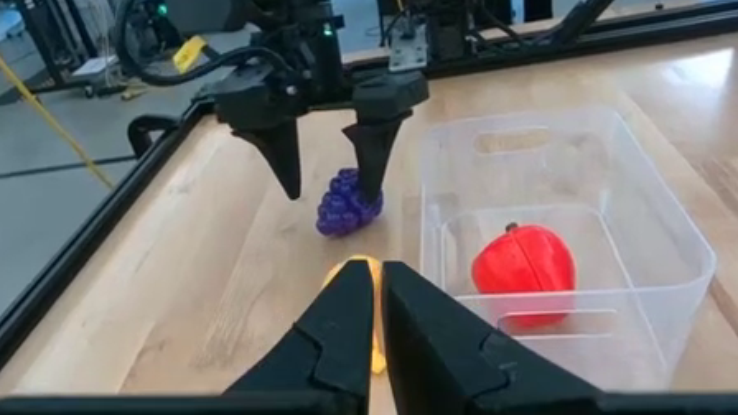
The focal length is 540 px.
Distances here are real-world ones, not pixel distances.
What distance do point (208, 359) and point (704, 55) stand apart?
0.617m

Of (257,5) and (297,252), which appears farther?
(297,252)

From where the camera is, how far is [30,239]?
235.5cm

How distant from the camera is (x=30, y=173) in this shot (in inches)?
117.92

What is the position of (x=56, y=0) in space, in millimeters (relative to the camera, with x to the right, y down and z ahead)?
(-2662, -1763, 4295)

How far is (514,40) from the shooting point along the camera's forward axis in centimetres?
71.8

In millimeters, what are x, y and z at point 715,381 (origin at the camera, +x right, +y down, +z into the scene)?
(176, 88, 285)

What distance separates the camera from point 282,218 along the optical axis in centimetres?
49.2

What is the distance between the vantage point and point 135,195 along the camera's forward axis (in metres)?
0.580

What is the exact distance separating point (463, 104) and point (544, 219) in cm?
24.2

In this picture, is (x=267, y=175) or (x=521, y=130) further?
(x=267, y=175)

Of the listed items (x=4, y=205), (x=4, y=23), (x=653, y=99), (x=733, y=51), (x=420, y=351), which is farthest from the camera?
(x=4, y=23)

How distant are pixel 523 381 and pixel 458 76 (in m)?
0.676

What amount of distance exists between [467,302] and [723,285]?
7.38 inches

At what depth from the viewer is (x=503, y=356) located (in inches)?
2.69

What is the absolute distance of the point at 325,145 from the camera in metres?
0.604

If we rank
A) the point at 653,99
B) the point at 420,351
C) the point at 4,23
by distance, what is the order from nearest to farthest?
the point at 420,351 < the point at 653,99 < the point at 4,23

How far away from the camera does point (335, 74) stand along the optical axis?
385 millimetres

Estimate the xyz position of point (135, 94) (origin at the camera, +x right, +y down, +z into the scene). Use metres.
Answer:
(-1.780, -0.861, 3.921)

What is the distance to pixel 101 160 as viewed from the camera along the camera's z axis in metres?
2.982

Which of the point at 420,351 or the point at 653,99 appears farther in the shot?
the point at 653,99

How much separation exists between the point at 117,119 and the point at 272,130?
11.663 feet

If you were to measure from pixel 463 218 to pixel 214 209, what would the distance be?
0.246 metres
